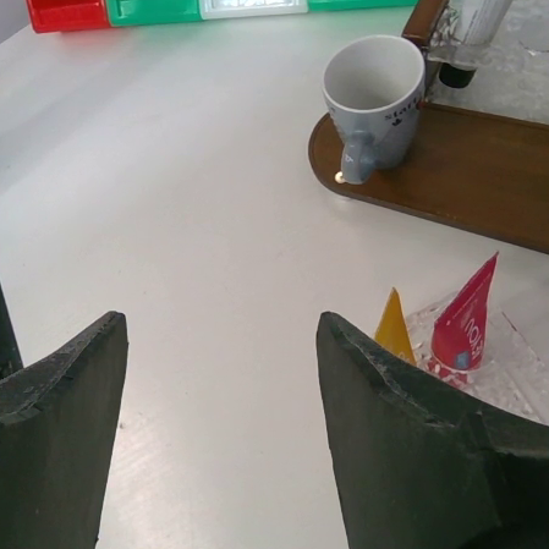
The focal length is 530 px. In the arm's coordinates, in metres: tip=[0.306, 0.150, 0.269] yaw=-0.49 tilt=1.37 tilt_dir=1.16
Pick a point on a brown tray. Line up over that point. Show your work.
Brown tray: pixel (506, 177)
Spot straight below the gripper: (352, 442)
Gap right in the picture ≈ 0.134 m
Gap up in the picture ≈ 0.179 m
Picture right, in the arm's axes = (cos(yaw), sin(yaw)) = (cos(-0.49), sin(-0.49)) = (0.882, -0.471)
Picture up, in the arm's axes = (-sin(yaw), cos(yaw)) = (0.471, 0.882)
Move = gap right · picture right + gap up · picture up = 0.134 · (0.882, -0.471) + 0.179 · (0.471, 0.882) = (0.202, 0.095) m
Target = tip + move = (0.306, 0.150) + (0.202, 0.095) = (0.508, 0.245) m
Length of the move = √(0.202² + 0.095²) = 0.223 m
Lined up already (within 0.02 m)? 0.223 ≥ 0.02, so no
